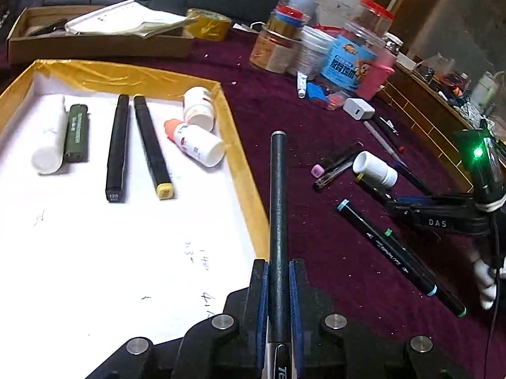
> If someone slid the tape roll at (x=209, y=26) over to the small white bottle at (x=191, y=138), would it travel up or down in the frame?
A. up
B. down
B
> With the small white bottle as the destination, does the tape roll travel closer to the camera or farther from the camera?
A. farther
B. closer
B
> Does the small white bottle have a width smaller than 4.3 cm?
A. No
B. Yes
B
